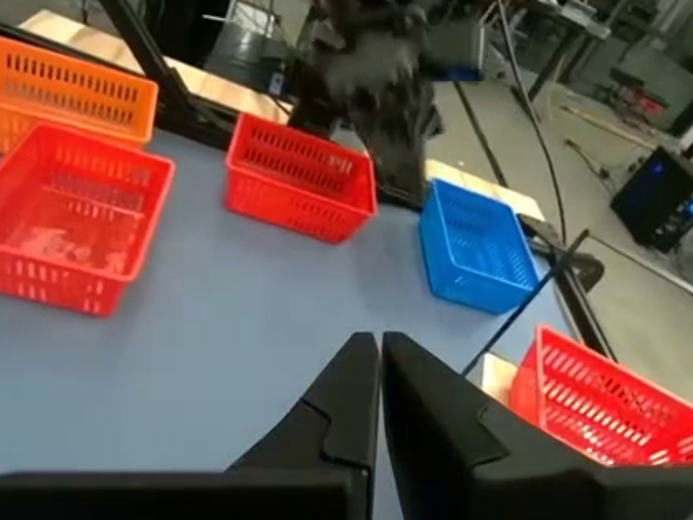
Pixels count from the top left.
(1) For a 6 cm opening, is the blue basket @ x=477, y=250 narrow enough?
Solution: No.
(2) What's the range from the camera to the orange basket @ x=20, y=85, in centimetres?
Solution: Approximately 50.2 cm.
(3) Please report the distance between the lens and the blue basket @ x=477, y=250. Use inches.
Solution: Approximately 25.5 in.
